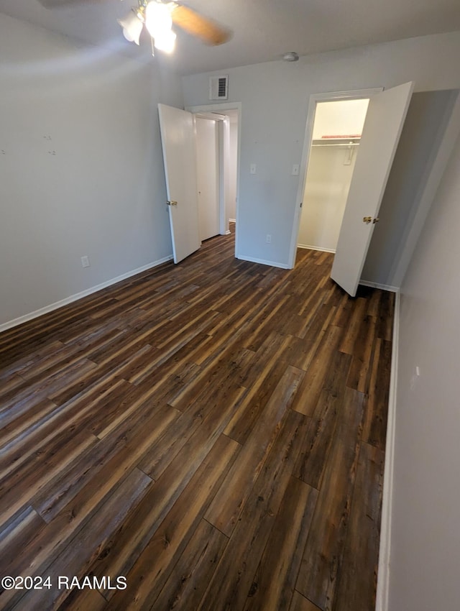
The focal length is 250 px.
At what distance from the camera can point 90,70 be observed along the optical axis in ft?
8.27

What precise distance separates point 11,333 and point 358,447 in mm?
2973

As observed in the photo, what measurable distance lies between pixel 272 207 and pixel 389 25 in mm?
1907

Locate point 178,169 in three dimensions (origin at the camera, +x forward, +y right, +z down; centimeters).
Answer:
(360, -73, -193)

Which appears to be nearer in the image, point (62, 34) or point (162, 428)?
point (162, 428)

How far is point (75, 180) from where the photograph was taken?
2656 millimetres

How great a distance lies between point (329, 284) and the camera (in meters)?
3.38

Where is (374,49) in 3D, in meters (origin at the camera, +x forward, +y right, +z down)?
(2.46, 1.39, -2.48)

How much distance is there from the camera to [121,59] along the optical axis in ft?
8.98

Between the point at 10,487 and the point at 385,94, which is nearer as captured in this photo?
the point at 10,487

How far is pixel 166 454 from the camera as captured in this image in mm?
1406

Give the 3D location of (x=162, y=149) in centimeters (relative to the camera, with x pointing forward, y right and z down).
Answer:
(350, -94, -214)

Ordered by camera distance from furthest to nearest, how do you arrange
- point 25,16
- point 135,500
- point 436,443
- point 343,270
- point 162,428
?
point 343,270 > point 25,16 > point 162,428 > point 135,500 > point 436,443

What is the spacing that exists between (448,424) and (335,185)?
4124mm

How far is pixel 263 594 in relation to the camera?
3.12 feet

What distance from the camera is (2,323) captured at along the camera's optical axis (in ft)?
7.88

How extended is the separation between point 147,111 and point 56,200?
167 centimetres

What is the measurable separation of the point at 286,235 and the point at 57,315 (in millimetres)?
3017

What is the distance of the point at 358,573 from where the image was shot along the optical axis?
1.00m

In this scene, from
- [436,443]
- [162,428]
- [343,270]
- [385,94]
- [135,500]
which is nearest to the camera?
[436,443]

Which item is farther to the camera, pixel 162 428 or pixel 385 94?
pixel 385 94

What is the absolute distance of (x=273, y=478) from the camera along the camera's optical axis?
130 centimetres

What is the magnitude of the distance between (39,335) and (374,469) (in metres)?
2.80
